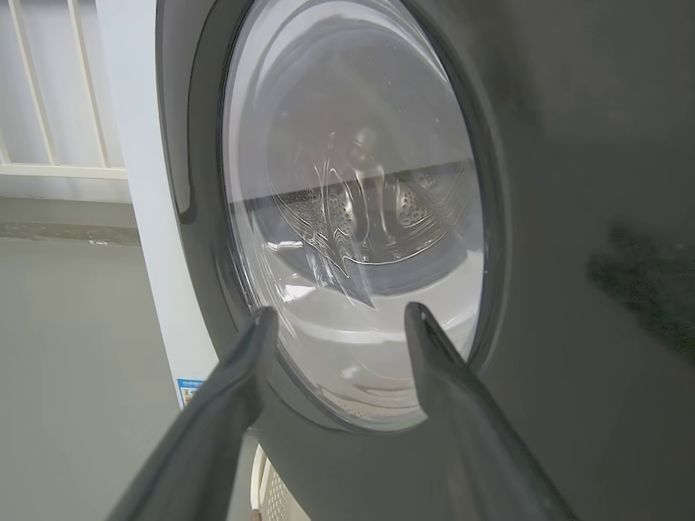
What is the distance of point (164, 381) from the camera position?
696 millimetres

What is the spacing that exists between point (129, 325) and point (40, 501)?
40.4 centimetres

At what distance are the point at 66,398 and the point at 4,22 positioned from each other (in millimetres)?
1087

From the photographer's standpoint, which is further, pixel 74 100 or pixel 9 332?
pixel 74 100

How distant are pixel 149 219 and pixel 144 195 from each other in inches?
1.17

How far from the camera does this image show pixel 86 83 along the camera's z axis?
104.3 centimetres

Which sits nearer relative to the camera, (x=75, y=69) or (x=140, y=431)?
(x=140, y=431)

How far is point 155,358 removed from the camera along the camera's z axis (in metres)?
0.748

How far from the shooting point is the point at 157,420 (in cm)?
61.9

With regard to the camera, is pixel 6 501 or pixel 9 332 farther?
pixel 9 332

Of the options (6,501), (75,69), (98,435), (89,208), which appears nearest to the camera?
(6,501)

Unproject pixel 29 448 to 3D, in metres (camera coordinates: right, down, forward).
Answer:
(-0.507, 0.300, 0.554)

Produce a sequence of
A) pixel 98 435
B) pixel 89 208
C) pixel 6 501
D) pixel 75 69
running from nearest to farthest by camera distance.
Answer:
1. pixel 6 501
2. pixel 98 435
3. pixel 75 69
4. pixel 89 208

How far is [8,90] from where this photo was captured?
104.5cm

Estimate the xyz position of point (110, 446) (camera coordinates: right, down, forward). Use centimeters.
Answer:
(-38.2, 30.1, 57.1)

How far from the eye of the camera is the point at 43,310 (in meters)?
0.860

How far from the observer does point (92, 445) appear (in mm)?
569

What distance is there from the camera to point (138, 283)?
98.7cm

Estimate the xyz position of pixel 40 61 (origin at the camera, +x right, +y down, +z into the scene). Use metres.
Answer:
(-0.917, -0.596, 1.015)

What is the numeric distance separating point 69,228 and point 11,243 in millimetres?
195

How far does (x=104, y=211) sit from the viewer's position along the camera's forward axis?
1247 mm

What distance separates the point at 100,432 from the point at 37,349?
30.6 cm

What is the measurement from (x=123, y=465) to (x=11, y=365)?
0.379 m
